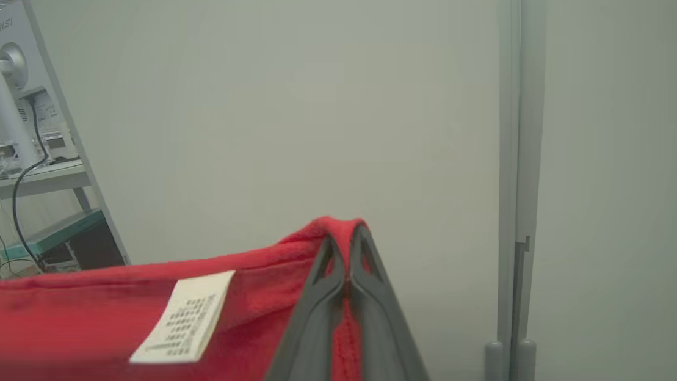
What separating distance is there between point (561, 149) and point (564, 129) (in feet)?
0.112

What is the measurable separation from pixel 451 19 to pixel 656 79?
332 millimetres

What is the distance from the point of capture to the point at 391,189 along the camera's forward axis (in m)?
0.609

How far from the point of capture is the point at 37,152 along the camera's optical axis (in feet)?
3.158

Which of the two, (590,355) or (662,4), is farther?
(590,355)

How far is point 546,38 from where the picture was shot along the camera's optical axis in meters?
0.477

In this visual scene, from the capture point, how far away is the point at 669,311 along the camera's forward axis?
54.3 centimetres

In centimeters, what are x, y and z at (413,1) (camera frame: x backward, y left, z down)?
(-50.8, -12.2, -30.8)

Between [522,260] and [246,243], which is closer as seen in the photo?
[522,260]

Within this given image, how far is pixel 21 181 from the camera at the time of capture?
877 millimetres

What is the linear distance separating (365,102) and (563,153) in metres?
0.359

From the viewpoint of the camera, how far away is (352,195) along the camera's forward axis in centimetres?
63.2

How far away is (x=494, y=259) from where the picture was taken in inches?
23.64

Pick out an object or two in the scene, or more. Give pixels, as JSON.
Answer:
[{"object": "little tag", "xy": [182, 316]}]

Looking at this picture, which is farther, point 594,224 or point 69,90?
point 69,90

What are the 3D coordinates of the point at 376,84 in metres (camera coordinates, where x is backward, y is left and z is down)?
(-0.559, -0.069, -0.190)

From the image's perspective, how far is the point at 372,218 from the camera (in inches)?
25.01

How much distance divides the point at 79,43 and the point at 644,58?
106.3 centimetres
